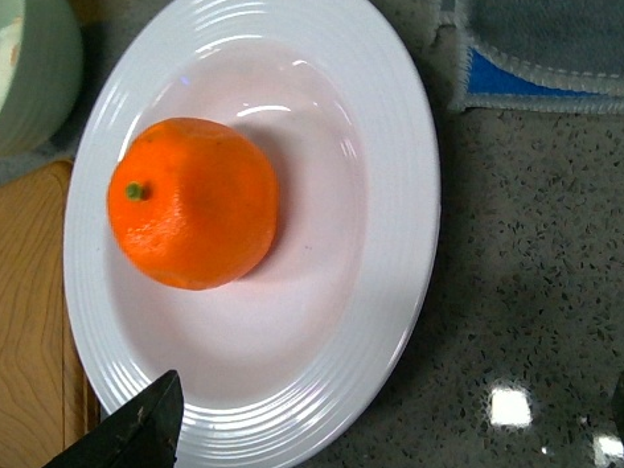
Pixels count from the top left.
Prompt: Please tell me the depth of the surface at (463, 201) as seen from the camera.
Response: roughly 0.202 metres

Prompt: How far is the surface at (349, 242) from me, looking through this camera?
Response: roughly 0.219 metres

Prompt: Say whether the surface at (180, 103) is located less than 0.13 metres from the camera that shot this. (Y/N)
Response: N

